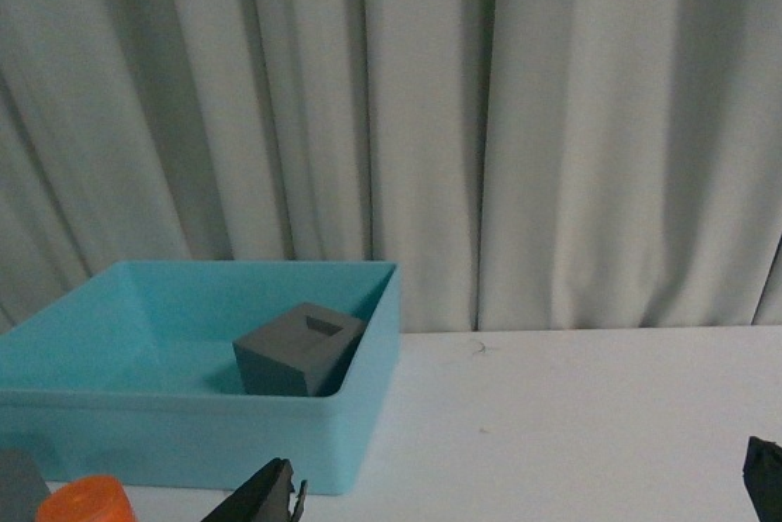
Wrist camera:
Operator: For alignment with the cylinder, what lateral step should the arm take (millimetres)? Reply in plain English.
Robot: That's 220 mm to the left.
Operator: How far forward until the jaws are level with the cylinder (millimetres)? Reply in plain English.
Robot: The cylinder is 148 mm ahead.
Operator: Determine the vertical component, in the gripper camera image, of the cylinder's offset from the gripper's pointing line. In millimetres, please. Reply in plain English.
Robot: Around 184 mm down, I think.
